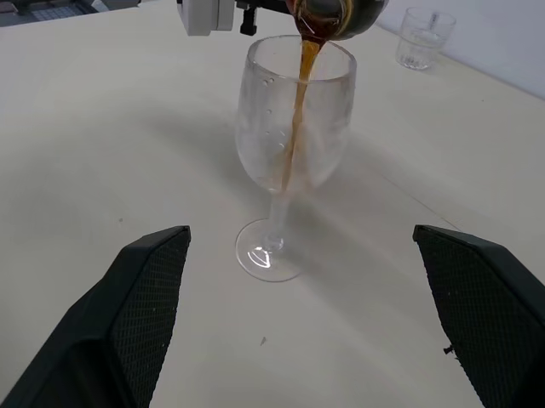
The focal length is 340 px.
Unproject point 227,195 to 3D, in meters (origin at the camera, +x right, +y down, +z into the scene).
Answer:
(-0.040, -0.009, 0.339)

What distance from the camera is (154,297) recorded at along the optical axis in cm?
7.4

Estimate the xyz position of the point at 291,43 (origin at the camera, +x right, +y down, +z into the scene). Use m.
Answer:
(0.014, -0.091, 0.187)

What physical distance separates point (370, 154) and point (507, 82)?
0.376m

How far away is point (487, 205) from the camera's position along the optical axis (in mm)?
374

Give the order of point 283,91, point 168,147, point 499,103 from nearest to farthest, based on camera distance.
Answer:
1. point 283,91
2. point 168,147
3. point 499,103

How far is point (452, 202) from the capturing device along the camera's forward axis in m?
0.370

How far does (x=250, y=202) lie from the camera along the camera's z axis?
33.5cm

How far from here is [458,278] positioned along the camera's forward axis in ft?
0.263

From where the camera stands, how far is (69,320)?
59 millimetres

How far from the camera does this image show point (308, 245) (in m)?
0.307

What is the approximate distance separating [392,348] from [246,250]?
14.0 cm

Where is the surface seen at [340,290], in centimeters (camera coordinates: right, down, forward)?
(6.1, 7.2, 28.0)

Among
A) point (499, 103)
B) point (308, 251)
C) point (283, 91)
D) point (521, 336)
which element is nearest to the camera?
point (521, 336)

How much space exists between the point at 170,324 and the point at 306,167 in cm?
13.2

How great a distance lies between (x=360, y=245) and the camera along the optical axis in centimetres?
31.4

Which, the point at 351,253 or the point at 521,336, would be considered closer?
the point at 521,336

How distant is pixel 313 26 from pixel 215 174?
0.202m

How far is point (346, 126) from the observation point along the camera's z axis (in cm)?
19.5

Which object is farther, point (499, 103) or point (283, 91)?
point (499, 103)

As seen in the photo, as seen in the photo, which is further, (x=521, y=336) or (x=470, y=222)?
(x=470, y=222)

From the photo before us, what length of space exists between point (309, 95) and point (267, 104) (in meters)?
0.022

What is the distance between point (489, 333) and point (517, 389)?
10mm
